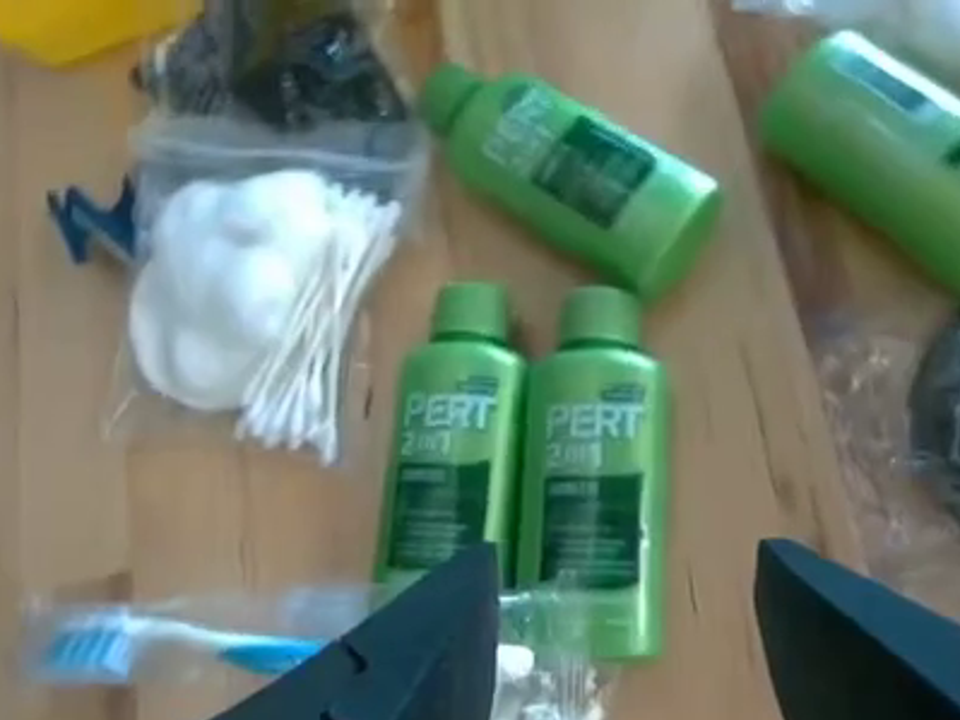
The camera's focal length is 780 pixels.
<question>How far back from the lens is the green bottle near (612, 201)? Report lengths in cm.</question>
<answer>21.3cm</answer>
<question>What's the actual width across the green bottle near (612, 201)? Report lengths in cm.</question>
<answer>3.7cm</answer>
